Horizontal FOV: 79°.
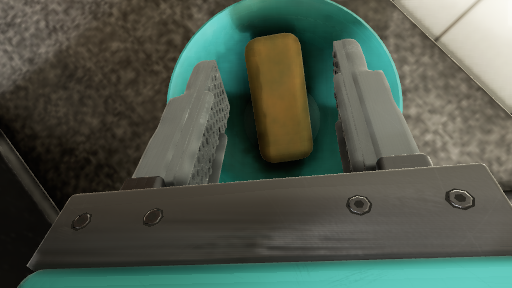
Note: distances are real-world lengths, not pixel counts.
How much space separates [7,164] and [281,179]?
0.789 ft

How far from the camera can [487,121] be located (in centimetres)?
22.5

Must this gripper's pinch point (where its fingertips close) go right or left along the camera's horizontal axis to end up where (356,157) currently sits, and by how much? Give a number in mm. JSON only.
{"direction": "right", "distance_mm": 17}

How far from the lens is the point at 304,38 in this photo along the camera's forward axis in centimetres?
21.7

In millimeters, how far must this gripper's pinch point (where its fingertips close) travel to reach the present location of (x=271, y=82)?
44

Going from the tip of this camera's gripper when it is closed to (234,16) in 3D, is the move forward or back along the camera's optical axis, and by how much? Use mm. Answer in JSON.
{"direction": "forward", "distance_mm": 45}

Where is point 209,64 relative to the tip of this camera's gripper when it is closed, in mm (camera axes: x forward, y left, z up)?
(-8, 31, 4)

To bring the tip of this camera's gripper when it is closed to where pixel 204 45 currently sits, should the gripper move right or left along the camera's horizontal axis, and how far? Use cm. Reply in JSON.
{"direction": "left", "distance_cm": 4.2}

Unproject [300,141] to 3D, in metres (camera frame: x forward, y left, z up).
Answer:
(0.199, -0.028, 0.002)

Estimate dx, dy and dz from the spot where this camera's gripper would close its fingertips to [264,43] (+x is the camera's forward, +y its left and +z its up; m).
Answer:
(0.041, 0.005, 0.029)

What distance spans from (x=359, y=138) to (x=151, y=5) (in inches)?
9.29

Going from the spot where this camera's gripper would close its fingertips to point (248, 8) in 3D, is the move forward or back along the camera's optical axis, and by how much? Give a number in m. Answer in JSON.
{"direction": "forward", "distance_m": 0.043}

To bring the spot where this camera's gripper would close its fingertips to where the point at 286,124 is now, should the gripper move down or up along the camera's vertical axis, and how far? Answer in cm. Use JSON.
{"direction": "down", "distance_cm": 2.0}

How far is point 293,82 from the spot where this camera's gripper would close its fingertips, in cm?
4.6

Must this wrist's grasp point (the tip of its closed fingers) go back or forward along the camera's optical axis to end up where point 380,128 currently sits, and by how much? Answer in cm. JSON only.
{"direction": "back", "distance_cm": 6.1}

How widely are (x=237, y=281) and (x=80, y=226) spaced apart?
4.0 cm

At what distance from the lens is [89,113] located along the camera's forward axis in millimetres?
254

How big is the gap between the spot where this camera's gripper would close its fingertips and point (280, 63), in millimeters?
45

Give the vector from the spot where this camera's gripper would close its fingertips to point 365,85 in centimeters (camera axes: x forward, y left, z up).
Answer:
(-4.5, -2.7, -1.2)

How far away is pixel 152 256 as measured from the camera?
0.061 m
